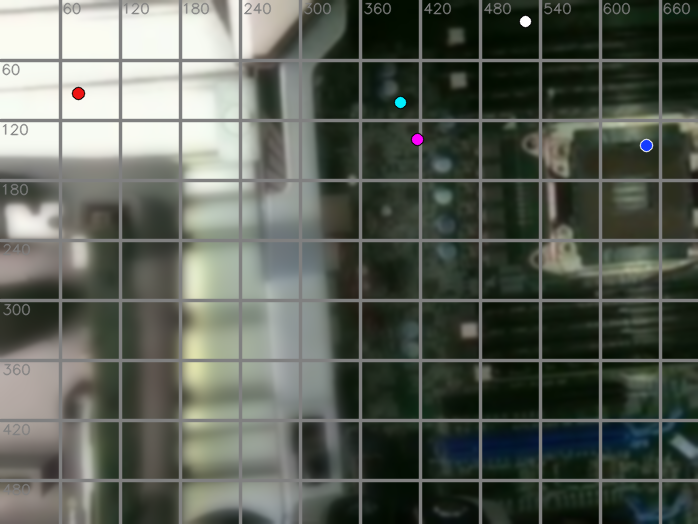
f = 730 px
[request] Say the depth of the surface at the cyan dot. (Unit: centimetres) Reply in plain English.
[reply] The surface at the cyan dot sits about 34.7 cm away.
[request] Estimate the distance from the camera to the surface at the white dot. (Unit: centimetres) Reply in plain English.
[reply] 34.1 cm or so.
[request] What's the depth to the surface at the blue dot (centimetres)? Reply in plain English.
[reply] Its depth is about 34.9 cm.
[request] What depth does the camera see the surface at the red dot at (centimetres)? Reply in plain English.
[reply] It's about 36.5 cm away.
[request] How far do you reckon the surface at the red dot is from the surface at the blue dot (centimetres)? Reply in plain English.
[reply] It comes to 28.2 cm.
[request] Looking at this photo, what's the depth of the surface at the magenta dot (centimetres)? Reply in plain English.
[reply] 34.9 cm.
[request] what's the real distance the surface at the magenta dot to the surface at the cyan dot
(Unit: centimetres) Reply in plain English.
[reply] I get 1.9 cm.
